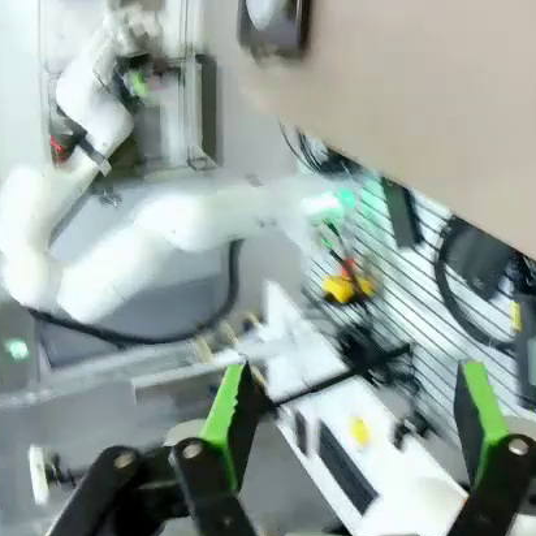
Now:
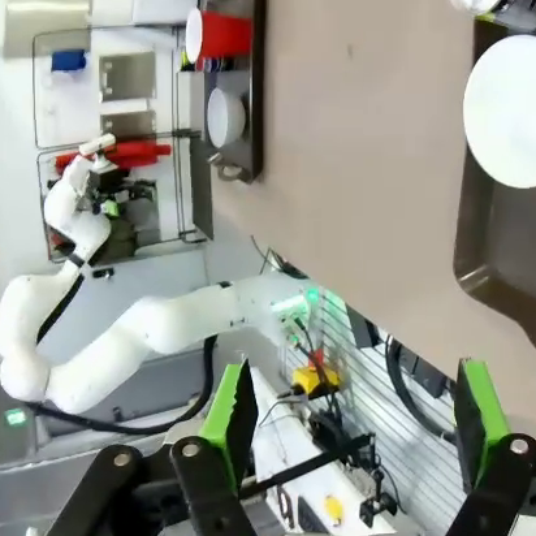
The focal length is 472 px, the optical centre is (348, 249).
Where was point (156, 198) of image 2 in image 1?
[165, 121]
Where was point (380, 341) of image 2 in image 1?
[425, 243]
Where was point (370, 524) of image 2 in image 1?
[400, 448]
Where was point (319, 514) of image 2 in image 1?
[341, 440]
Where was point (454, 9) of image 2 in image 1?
out of view
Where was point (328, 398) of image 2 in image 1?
[360, 308]
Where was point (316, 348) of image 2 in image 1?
[349, 255]
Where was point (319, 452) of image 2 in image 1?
[345, 367]
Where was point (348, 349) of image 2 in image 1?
[384, 255]
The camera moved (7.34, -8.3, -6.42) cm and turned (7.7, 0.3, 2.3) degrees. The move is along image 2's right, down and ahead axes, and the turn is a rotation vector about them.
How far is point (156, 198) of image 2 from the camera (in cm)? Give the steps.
Same point in image 1: (165, 121)
Lens distortion: too large to triangulate
Depth by eye ≈ 424.9 cm
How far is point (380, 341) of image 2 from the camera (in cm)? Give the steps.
Same point in image 1: (425, 243)
Lens distortion: small
Without the rotation = (425, 243) rotated by (-7.7, -0.3, -2.3) degrees = (424, 304)
Shift in x = 424 - 380 = 44 px
Pixels from centre = 424 - 348 = 76 px
Depth = (focal length × move right - pixels from centre × move ahead) / shift = (472 × 7.34 - 76 × (-6.42)) / 44 = (3464.48 - (-487.92)) / 44 = 3952.4 / 44 = 89.8 cm
